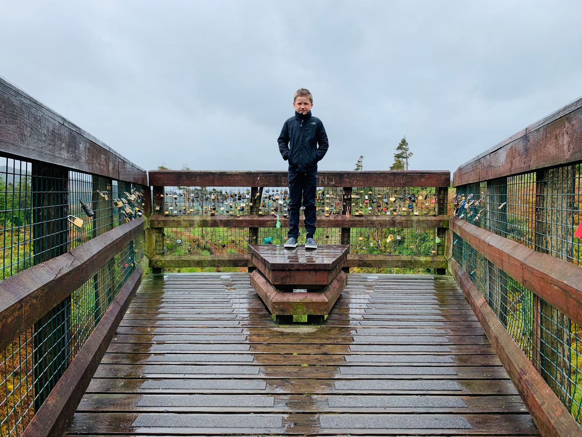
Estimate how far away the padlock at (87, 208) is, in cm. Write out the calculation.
Edge pixels: (80, 198), (92, 216)
True span ≈ 13.3 cm
Span in the image = sqrt((92 - 80)^2 + (216 - 198)^2) = 22 px
Focal length ≈ 410 px
Distance from the camera = focal length * true span / span in the image = 410 * 13.3 / 22 = 247.9 cm
